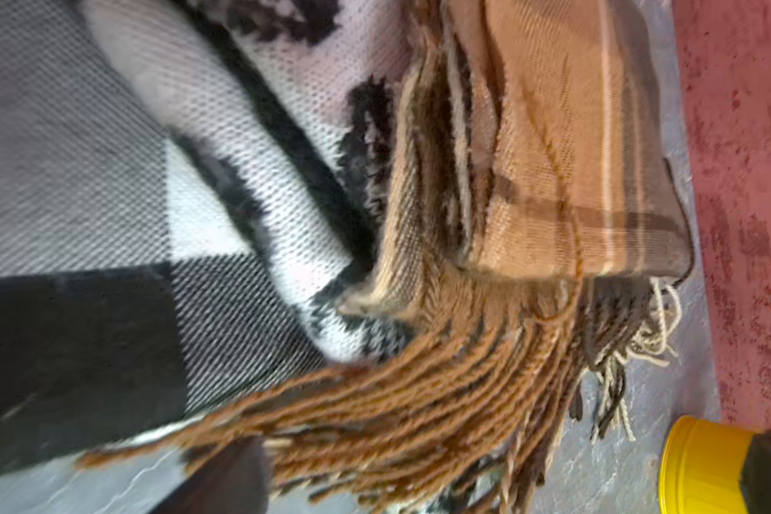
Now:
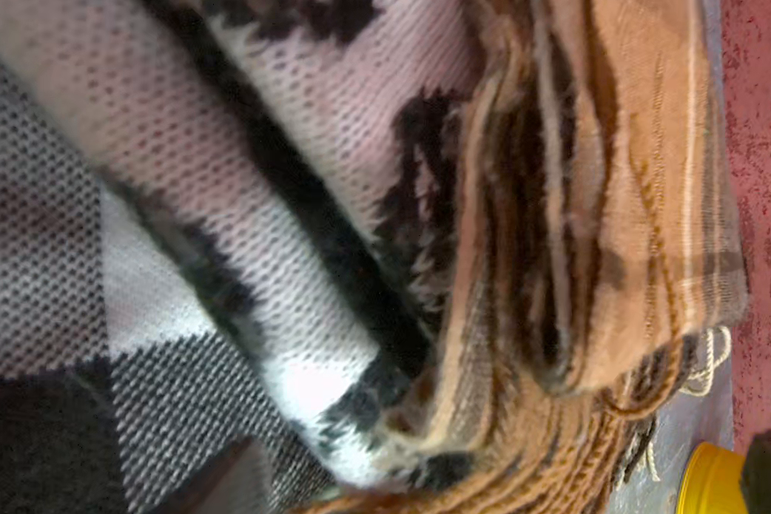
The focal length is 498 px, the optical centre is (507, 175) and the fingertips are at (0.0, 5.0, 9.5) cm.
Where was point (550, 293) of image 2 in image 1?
[459, 203]
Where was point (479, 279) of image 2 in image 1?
[409, 194]
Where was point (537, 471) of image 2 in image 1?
[469, 345]
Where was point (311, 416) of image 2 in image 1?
[304, 300]
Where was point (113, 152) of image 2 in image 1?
[177, 116]
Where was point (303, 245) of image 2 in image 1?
[295, 179]
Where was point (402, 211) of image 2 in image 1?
[354, 149]
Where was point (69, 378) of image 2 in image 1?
[147, 271]
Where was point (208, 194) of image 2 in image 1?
[233, 141]
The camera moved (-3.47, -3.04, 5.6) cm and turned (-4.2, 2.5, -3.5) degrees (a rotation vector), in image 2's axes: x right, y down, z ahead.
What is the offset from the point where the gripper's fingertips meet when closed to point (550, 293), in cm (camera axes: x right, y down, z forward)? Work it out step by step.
Match in image 1: (459, 203)
Lens distortion: small
Corrected for the turn = (459, 203) rotated by (4.2, -2.5, 3.5) degrees = (437, 163)
Disparity in y = 163 − 293 = -130 px
Pixels from centre = 163 − 175 = -12 px
Depth = (focal length × move down − pixels from centre × move ahead) ÷ disparity = (498 × (-3.04) − (-12) × 5.6) ÷ (-130) = (-1513.92 − (-67.2)) ÷ (-130) = -1446.72 ÷ (-130) = 11.1 cm
Right of the camera = (x − centre x) × depth ÷ focal length = (550 − 507) × 11.1 ÷ 498 = 1.0 cm
Down from the camera = (y − centre y) × depth ÷ focal length = (293 − 175) × 11.1 ÷ 498 = 2.6 cm
From the fingertips = (right, down, depth) − fingertips = (1.0, 2.6, 11.1) − (0.0, 5.0, 9.5) = (1.0, -2.4, 1.6) cm
Would the fingertips close on that exact spot? no
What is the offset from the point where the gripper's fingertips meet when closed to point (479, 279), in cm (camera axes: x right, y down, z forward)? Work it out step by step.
Match in image 1: (409, 194)
Lens distortion: small
Corrected for the turn = (409, 194) rotated by (4.2, -2.5, 3.5) degrees = (386, 151)
Disparity in y = 151 − 279 = -128 px
Pixels from centre = 151 − 175 = -24 px
Depth = (focal length × move down − pixels from centre × move ahead) ÷ disparity = (498 × (-3.04) − (-24) × 5.6) ÷ (-128) = (-1513.92 − (-134.4)) ÷ (-128) = -1379.52 ÷ (-128) = 10.8 cm
Right of the camera ≈ -0.6 cm
Down from the camera ≈ 2.1 cm
From the fingertips = (right, down, depth) − fingertips = (-0.6, 2.1, 10.8) − (0.0, 5.0, 9.5) = (-0.6, -2.9, 1.3) cm
Would the fingertips close on that exact spot? no
